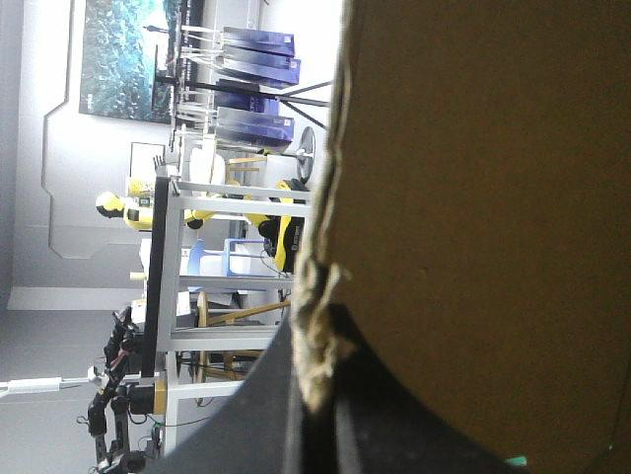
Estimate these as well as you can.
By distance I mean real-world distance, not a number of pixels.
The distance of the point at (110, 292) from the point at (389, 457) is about 6.50 metres.
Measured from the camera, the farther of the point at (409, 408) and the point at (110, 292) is the point at (110, 292).
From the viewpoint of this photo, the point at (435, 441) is 0.06 metres away.
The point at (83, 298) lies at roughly 5.90 metres from the camera.
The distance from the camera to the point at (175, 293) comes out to 1.93 metres.
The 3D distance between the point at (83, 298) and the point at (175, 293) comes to 4.60 metres.
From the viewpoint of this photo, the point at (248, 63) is 2.39 metres away.
